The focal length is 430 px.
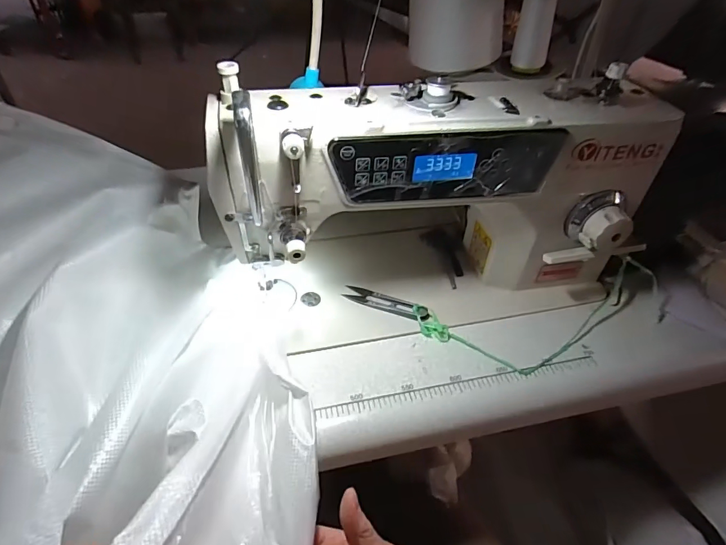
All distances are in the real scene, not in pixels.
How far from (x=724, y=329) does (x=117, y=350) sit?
23.33 inches

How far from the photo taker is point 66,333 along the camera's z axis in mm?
359

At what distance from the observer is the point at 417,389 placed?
1.353 feet

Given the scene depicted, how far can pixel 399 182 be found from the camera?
37.5 cm

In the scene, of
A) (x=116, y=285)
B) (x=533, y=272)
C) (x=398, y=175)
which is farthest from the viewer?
(x=533, y=272)

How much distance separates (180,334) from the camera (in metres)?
0.406

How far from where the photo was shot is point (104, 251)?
1.394 ft

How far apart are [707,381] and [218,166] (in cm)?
51.1

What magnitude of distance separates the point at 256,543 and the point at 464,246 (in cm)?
39.5

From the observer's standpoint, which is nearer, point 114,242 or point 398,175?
point 398,175

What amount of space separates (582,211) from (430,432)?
0.264m

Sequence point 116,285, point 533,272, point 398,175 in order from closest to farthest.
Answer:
point 398,175 < point 116,285 < point 533,272

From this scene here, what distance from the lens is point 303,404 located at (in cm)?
35.3

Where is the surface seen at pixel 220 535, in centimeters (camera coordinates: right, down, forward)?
(-9.1, 16.8, 27.6)

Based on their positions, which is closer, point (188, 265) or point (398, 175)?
point (398, 175)

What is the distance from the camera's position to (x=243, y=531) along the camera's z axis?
289mm

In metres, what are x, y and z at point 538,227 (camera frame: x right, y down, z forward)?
(0.182, -0.046, 0.447)

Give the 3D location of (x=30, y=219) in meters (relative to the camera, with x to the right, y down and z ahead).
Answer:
(-0.322, -0.052, 0.418)

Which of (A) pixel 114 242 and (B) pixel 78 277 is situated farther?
(A) pixel 114 242

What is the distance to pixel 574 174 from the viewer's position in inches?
16.03

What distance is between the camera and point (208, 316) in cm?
44.0

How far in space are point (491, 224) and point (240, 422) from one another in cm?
32.9

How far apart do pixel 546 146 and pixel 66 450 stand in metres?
0.438
